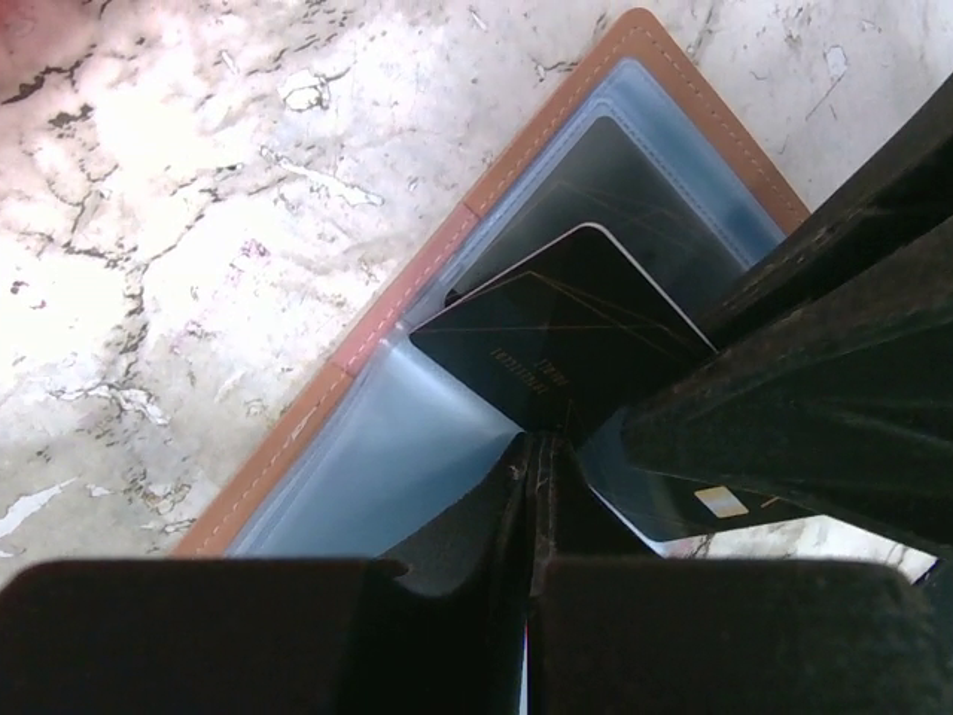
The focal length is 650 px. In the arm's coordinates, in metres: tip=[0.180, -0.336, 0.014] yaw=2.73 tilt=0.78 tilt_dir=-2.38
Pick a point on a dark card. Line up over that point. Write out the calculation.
Dark card: at (568, 338)
Where the gripper would land: (529, 440)
Offset right in the image ≈ -0.004 m
Offset up in the image ≈ 0.029 m
Image right, in the arm's axes = (cos(yaw), sin(yaw)) = (cos(2.73), sin(2.73)) = (-0.916, 0.400)
Image up, in the arm's axes = (-sin(yaw), cos(yaw)) = (-0.400, -0.916)
Move = offset right × image right + offset up × image up = -0.004 × (-0.916, 0.400) + 0.029 × (-0.400, -0.916) = (-0.008, -0.028) m
Target = tip + move = (0.180, -0.336) + (-0.008, -0.028) = (0.172, -0.364) m
Distance to move = √((-0.008)² + (-0.028)²) = 0.029 m
Lined up before the move (within 0.02 m)? 0.029 ≥ 0.02, so no
